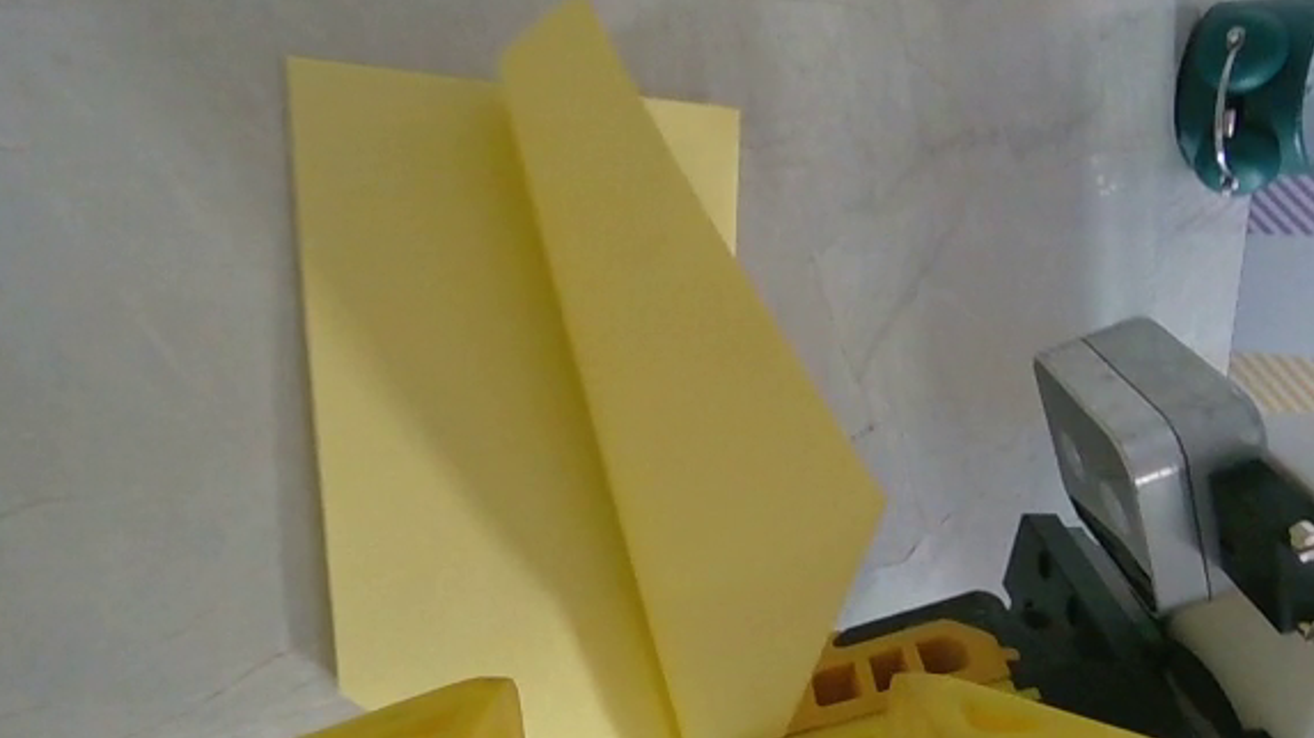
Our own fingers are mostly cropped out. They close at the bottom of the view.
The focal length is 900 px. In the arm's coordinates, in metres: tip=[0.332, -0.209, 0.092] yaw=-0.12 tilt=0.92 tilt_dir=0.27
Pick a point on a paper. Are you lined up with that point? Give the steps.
Paper: at (521, 500)
Where the gripper would land, going straight down: (341, 569)
Error right in the picture ≈ 0.035 m
Error up in the picture ≈ 0.003 m
Picture right, in the arm's axes = (cos(yaw), sin(yaw)) = (cos(-0.12), sin(-0.12)) = (0.993, -0.120)
Picture up, in the arm's axes = (-sin(yaw), cos(yaw)) = (0.120, 0.993)
Move = error right × picture right + error up × picture up = 0.035 × (0.993, -0.120) + 0.003 × (0.120, 0.993) = (0.035, -0.001) m
New position = tip + move = (0.332, -0.209) + (0.035, -0.001) = (0.367, -0.210) m
Distance to move = √(0.035² + (-0.001)²) = 0.035 m
Lined up (within 0.02 m)? 0.035 ≥ 0.02, so no
